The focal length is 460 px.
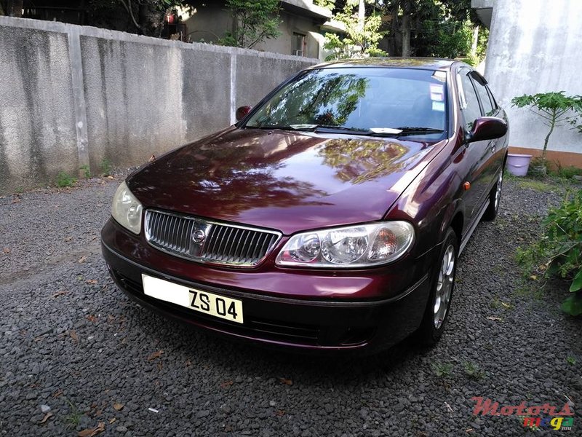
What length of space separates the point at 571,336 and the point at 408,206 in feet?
5.13

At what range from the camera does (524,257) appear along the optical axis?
3.86 metres

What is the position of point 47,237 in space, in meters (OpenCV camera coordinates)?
(-2.20, 0.17, 4.18)

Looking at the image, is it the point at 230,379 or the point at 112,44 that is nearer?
the point at 230,379

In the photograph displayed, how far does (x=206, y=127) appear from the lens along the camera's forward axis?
773cm

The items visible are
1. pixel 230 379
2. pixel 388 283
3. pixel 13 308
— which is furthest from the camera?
pixel 13 308

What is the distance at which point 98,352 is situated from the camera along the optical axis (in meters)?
2.51

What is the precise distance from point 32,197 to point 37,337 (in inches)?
124

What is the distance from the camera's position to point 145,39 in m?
6.36

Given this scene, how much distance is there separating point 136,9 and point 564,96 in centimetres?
755

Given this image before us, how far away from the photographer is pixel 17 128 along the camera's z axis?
5.10 m

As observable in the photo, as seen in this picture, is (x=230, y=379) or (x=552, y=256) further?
(x=552, y=256)

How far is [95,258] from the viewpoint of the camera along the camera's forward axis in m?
3.72

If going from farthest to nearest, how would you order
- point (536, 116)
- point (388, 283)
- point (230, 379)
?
point (536, 116) → point (230, 379) → point (388, 283)

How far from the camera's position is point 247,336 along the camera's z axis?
6.91 feet

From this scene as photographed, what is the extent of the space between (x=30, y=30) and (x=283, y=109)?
11.2 ft

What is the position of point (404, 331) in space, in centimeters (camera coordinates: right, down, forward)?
(53, 53, 215)

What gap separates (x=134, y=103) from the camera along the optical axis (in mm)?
6355

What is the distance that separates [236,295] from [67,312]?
1.49m

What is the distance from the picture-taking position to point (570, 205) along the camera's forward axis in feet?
11.0

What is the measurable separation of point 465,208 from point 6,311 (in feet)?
9.72

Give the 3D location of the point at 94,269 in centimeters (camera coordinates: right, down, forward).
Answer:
(-149, 39, 350)

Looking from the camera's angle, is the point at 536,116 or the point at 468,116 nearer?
the point at 468,116
